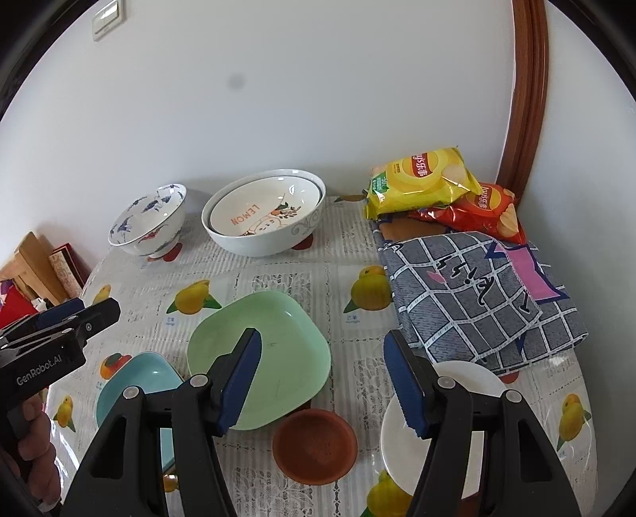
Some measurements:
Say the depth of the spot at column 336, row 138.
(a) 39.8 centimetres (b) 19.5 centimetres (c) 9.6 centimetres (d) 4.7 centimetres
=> a
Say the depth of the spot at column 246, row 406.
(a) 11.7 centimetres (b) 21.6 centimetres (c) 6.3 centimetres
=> b
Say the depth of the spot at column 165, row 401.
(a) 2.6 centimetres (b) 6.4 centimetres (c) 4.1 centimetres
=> b
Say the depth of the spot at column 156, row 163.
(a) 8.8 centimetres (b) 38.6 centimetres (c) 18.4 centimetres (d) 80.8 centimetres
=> b
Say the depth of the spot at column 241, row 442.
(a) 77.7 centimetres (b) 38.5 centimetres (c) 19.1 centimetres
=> c
